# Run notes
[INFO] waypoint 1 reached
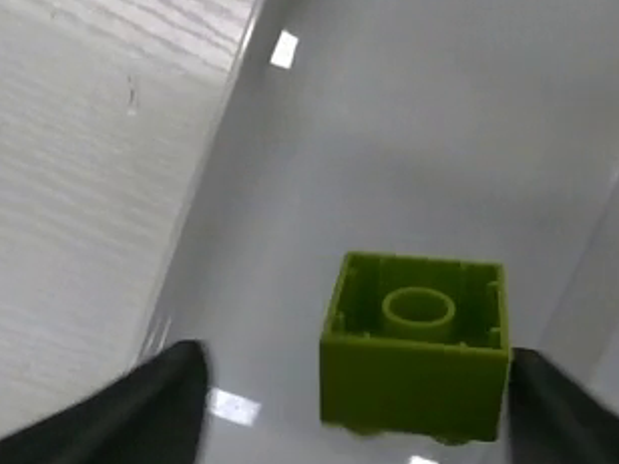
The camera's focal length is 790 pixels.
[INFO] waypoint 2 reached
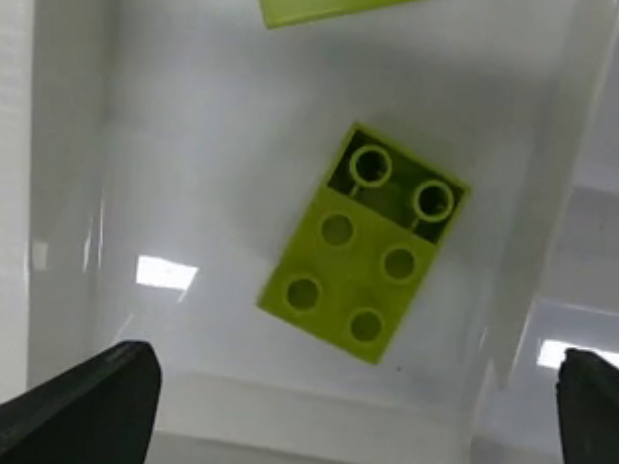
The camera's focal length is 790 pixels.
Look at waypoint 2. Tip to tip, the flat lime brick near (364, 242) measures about 0.048 metres.
